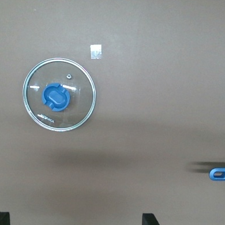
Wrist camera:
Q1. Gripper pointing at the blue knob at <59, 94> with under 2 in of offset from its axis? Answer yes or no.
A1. No.

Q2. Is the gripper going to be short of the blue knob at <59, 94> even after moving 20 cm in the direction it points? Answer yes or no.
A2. Yes.

